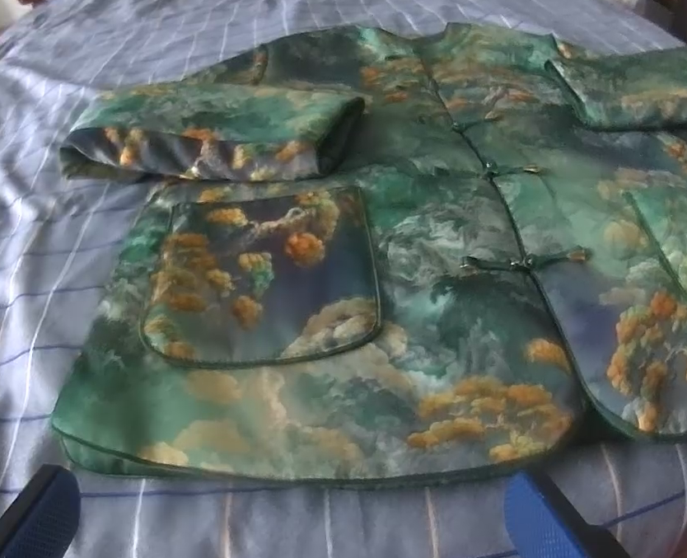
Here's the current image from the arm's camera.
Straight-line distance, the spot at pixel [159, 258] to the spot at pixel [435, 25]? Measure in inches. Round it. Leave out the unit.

25

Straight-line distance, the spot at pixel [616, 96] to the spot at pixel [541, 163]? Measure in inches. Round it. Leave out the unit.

7

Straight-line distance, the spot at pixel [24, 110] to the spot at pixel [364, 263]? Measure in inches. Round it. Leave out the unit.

25

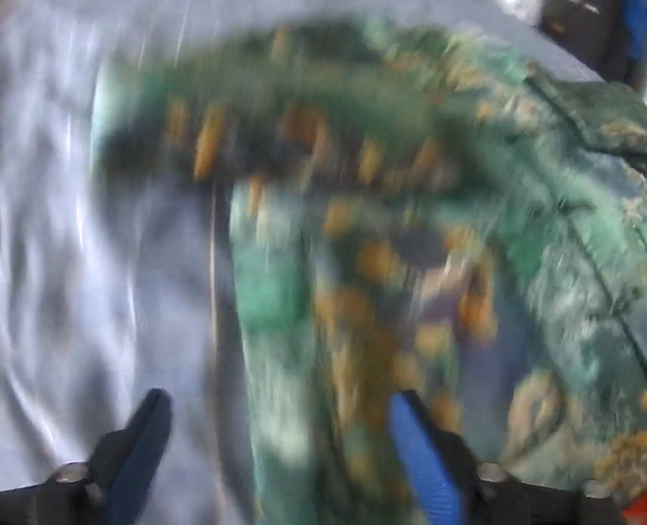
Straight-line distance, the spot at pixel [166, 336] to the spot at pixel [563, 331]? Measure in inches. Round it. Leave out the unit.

9

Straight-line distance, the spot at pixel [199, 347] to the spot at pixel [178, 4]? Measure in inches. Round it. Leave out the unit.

26

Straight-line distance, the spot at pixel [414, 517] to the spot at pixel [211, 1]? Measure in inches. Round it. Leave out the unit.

30

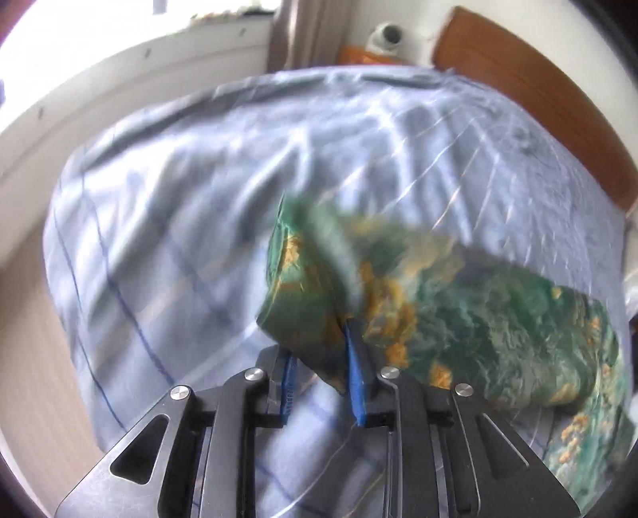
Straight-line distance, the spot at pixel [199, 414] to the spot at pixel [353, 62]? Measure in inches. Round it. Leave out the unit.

72

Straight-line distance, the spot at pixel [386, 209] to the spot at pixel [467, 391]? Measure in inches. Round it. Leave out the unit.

8

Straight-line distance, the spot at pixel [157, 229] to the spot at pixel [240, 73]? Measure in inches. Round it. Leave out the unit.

65

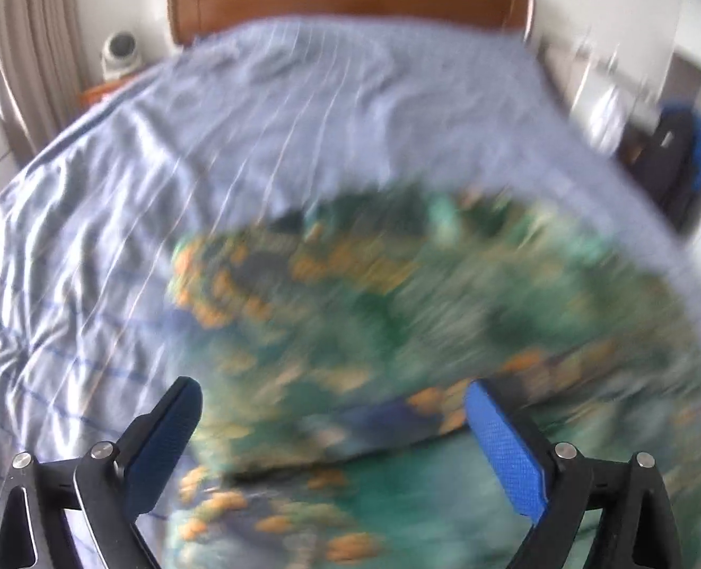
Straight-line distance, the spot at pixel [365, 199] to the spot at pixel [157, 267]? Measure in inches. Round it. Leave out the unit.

9

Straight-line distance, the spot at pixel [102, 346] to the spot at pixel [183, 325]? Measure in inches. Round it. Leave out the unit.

4

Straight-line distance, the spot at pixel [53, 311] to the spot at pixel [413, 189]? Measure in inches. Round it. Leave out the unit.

17

